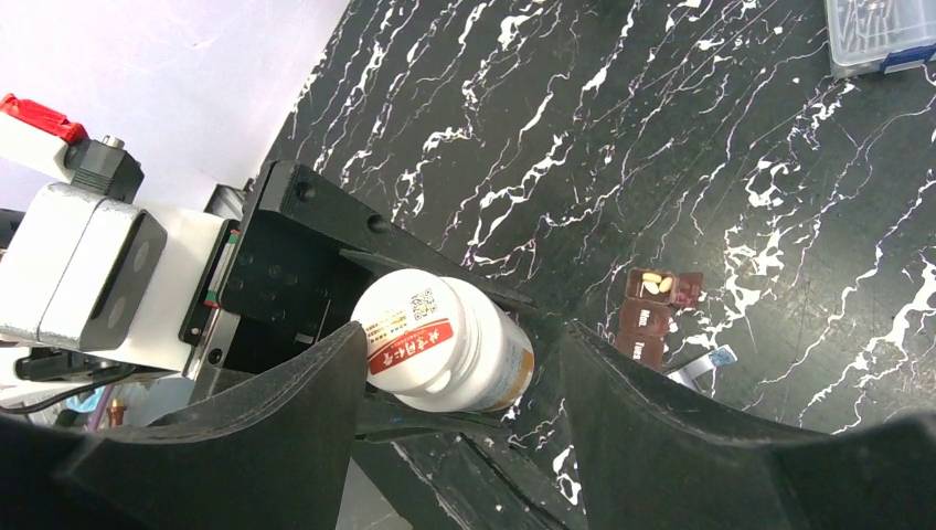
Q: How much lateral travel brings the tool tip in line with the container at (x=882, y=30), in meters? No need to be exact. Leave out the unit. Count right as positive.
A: +0.31
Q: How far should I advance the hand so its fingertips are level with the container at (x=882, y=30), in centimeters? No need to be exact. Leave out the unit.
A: 27
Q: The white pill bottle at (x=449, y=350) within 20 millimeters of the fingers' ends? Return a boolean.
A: true
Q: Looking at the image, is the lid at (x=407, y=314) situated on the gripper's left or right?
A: left
